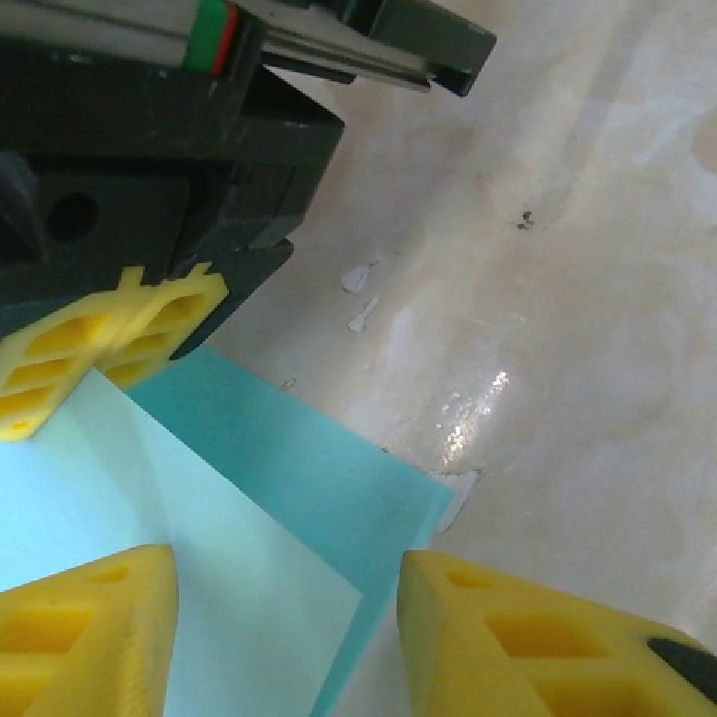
### How far left or right should I steer the arm to line up with the paper at <268, 656>?
0.3cm to the left

### Measure how far the paper at <268, 656> sits above or below the gripper's centerline in the wrist view.
1.3cm down

